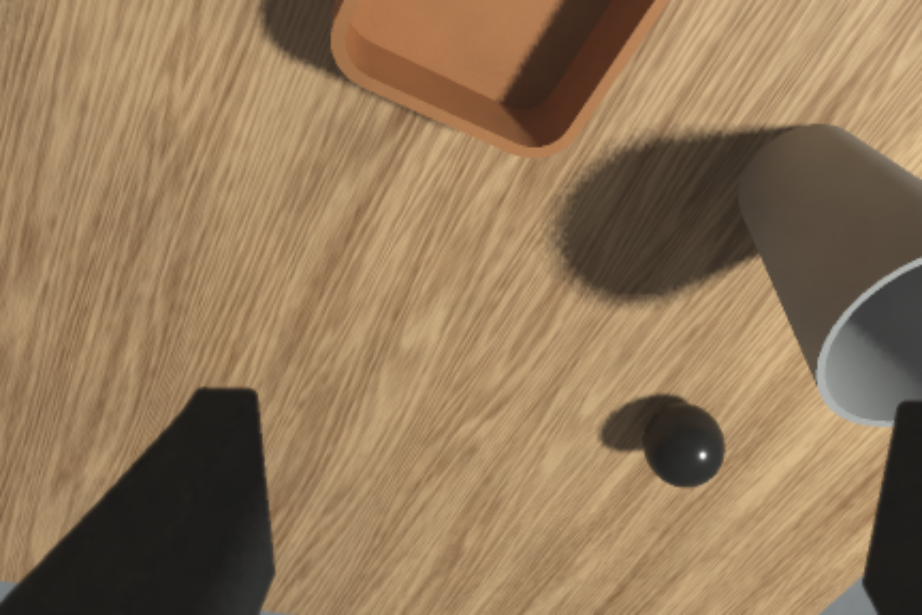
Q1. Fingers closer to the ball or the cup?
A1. The cup

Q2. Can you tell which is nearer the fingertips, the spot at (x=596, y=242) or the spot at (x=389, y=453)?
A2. The spot at (x=596, y=242)

